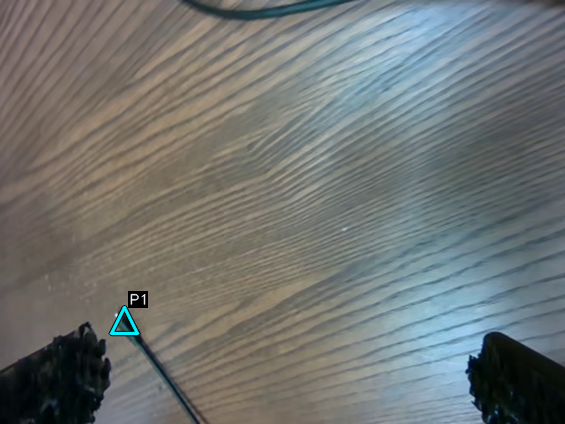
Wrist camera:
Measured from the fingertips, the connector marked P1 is 27.6 cm away.
